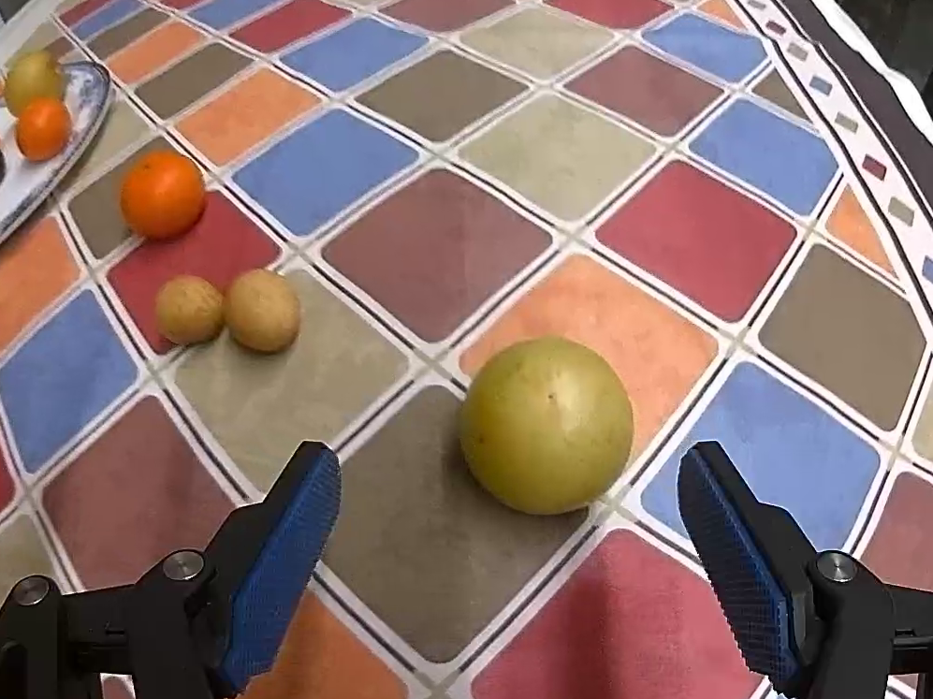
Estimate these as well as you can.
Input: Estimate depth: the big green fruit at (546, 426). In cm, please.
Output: It's 13.8 cm away.
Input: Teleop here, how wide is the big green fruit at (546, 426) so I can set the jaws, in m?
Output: I'd estimate 0.046 m.
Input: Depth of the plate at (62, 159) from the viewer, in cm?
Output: About 24.7 cm.
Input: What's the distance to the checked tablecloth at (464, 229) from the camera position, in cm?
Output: About 22.7 cm from the camera.
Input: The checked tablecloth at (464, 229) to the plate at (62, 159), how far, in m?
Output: Around 0.240 m.
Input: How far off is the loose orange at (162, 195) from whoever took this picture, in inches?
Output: Close to 8.2 in.
